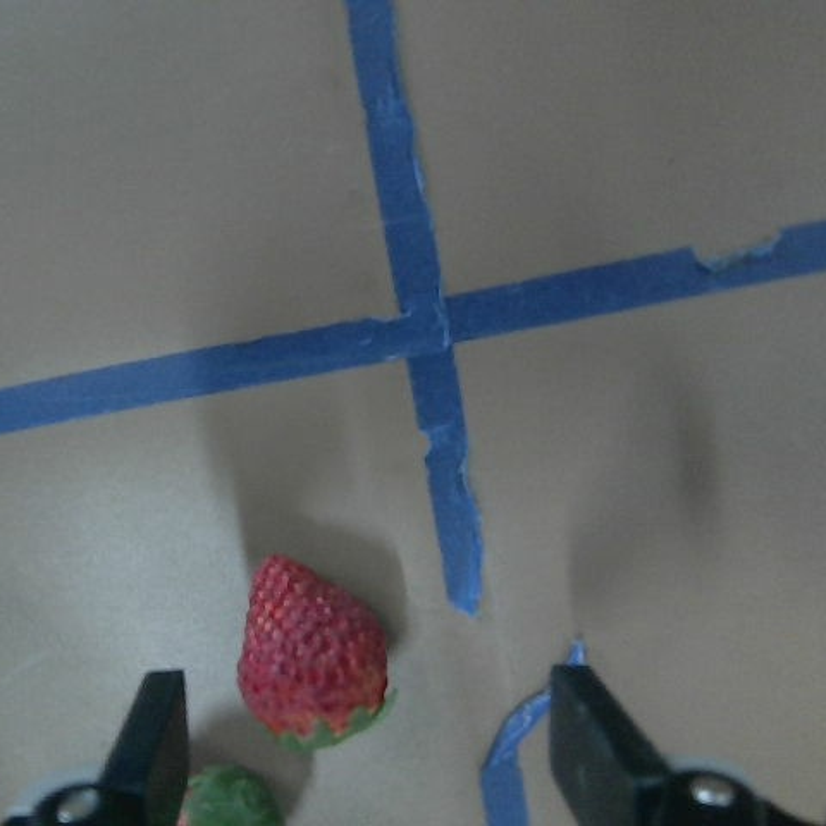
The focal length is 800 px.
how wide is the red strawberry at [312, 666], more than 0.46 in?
yes
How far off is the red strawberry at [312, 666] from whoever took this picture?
Approximately 6.0 in.
